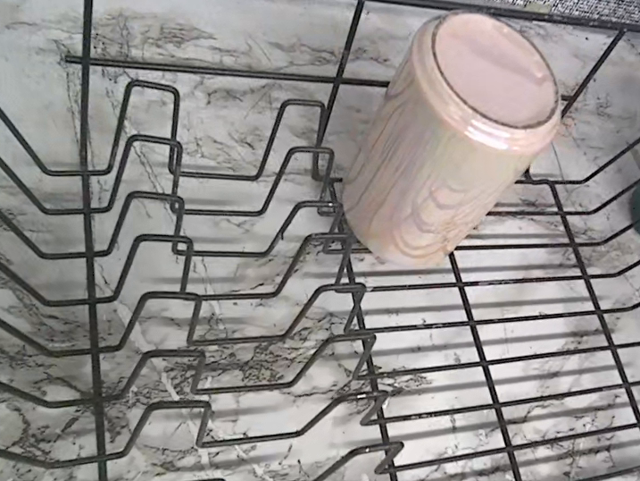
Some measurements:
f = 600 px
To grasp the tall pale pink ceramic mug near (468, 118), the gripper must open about eight centimetres.
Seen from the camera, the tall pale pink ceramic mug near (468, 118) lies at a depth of twenty-eight centimetres.
